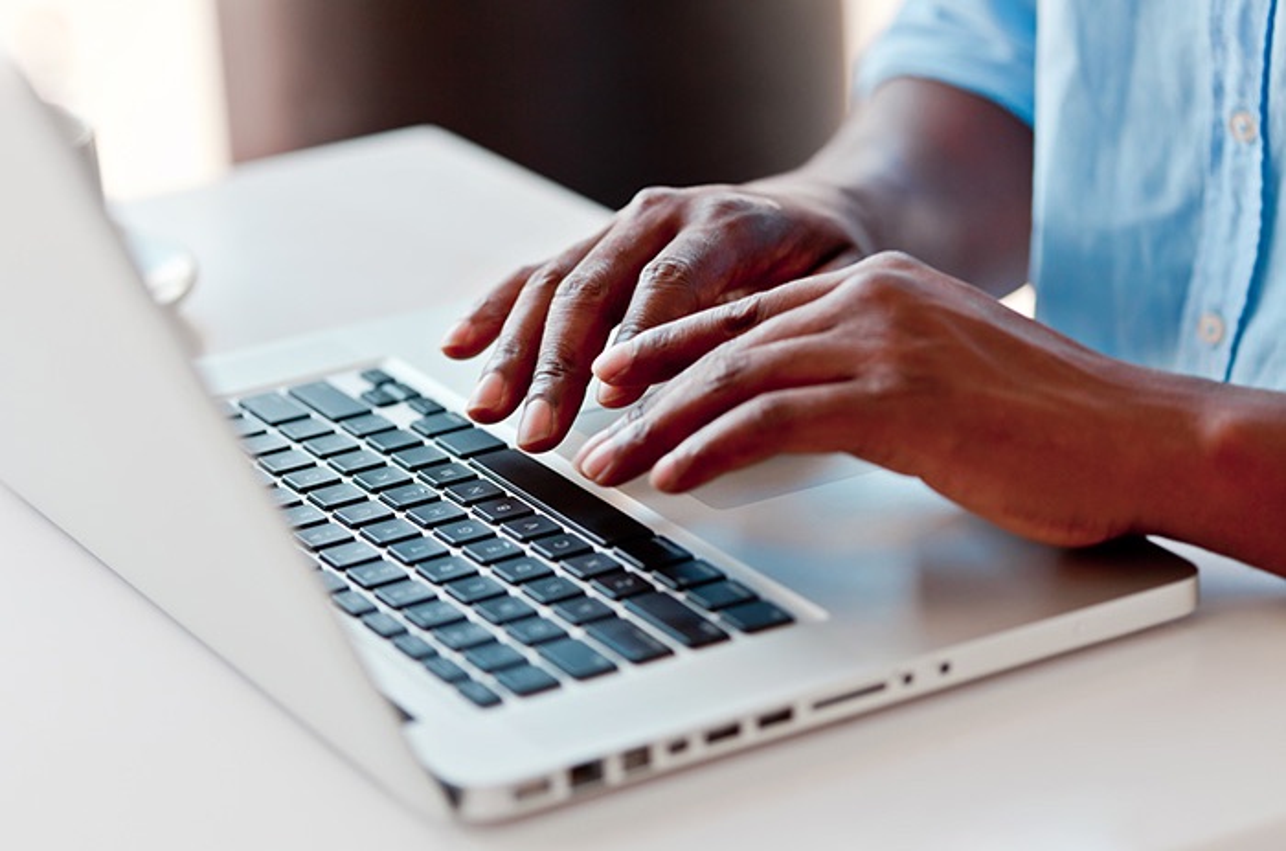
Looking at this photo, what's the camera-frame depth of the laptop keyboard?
39.7 inches.
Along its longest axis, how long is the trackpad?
4.3 inches.
